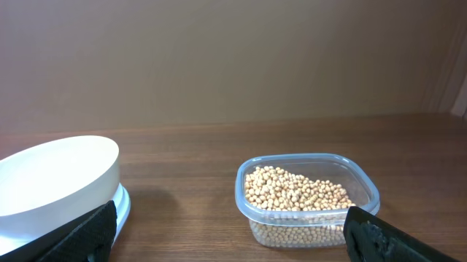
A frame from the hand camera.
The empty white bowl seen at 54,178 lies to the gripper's left.
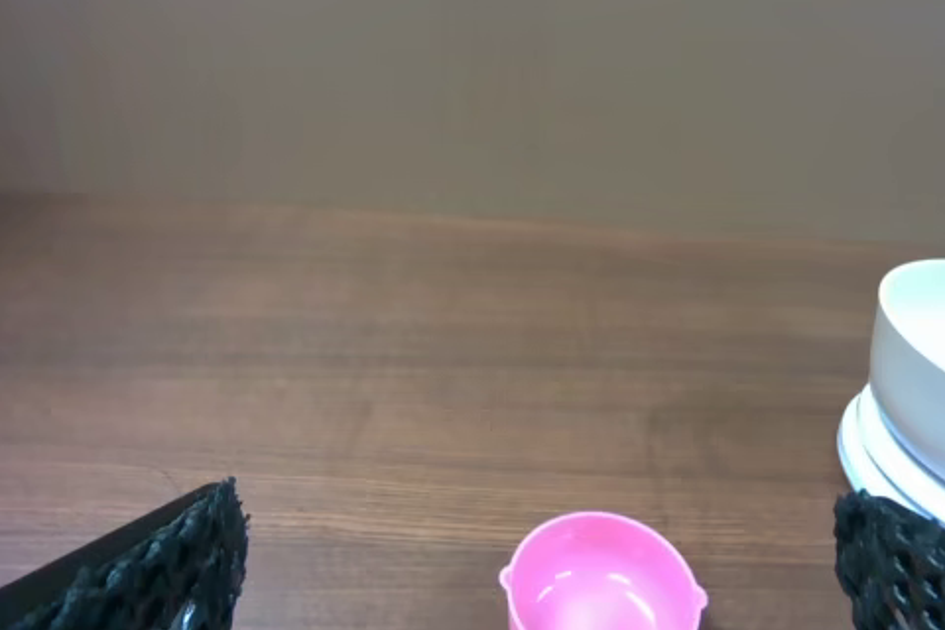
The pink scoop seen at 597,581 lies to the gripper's right.
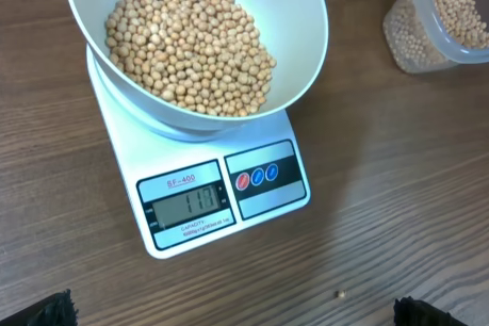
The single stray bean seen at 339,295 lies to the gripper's right.
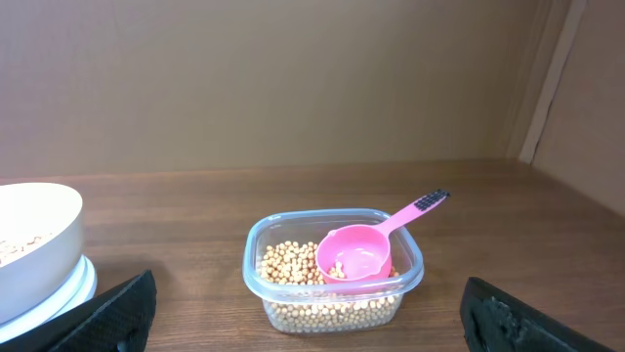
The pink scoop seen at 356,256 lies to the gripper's right.
